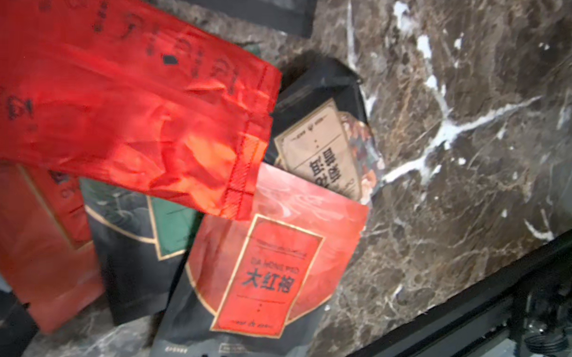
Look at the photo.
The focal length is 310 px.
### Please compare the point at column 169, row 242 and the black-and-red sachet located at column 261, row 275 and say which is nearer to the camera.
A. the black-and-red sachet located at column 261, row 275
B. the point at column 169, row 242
B

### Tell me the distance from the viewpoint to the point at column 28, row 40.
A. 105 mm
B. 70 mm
B

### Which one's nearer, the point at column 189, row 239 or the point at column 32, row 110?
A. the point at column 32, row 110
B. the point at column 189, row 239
A

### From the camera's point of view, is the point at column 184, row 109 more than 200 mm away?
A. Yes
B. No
B

